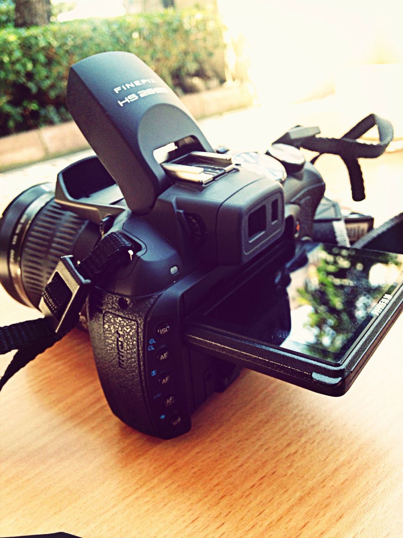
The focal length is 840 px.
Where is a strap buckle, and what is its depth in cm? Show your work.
Location: (64, 296)
Edges: (57, 334), (71, 255)
Size in pixels = sqrt((71 - 57)^2 + (334 - 255)^2) = 80 px
Actual size ≈ 2.8 cm
Depth = focal length * actual size / size in pixels = 840 * 2.8 / 80 = 29.4 cm
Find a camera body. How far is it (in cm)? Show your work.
Location: (168, 236)
Edges: (147, 66), (179, 432)
Size in pixels = sqrt((179 - 147)^2 + (432 - 66)^2) = 367 px
Actual size ≈ 12.9 cm
Depth = focal length * actual size / size in pixels = 840 * 12.9 / 367 = 29.5 cm
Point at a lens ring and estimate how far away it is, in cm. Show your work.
Location: (20, 243)
Edges: (17, 293), (42, 194)
Size in pixels = sqrt((42 - 17)^2 + (293 - 194)^2) = 102 px
Actual size ≈ 4.3 cm
Depth = focal length * actual size / size in pixels = 840 * 4.3 / 102 = 35.4 cm
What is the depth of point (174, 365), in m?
0.292
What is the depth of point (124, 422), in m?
0.310
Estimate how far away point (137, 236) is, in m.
0.291
